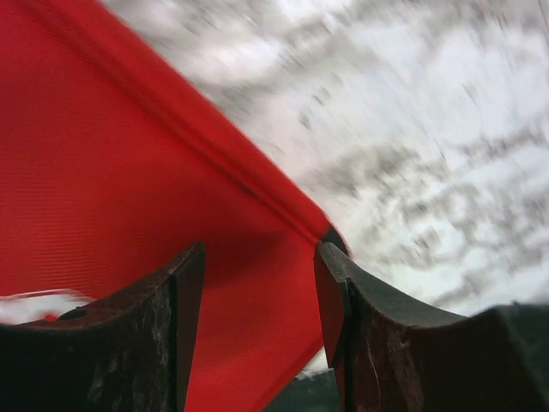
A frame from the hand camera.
What's the distance to the surface at (x=171, y=196) from the camera position, in millimetres?
=> Along the camera's viewing axis, the surface at (x=171, y=196) is 148 millimetres out.
Distance between the surface at (x=94, y=102) and the surface at (x=210, y=207) please
[millimetres]
=> From the surface at (x=94, y=102) to the surface at (x=210, y=207) it is 62 millimetres.
Give me the direct distance from the surface at (x=24, y=143) to the surface at (x=103, y=174). [millimetres]
=> Straight-line distance, the surface at (x=24, y=143) to the surface at (x=103, y=174): 29 millimetres.
How far is the surface at (x=103, y=174) from where the picture was taken, in millimetres?
=> The camera depth at the surface at (x=103, y=174) is 137 millimetres.
From where this photo was taken, how far away is the surface at (x=293, y=130), in millimetres?
=> The depth of the surface at (x=293, y=130) is 245 millimetres.
Depth reading at the surface at (x=24, y=143), in millimetres?
=> Relative to the camera, the surface at (x=24, y=143) sits at a depth of 125 millimetres.
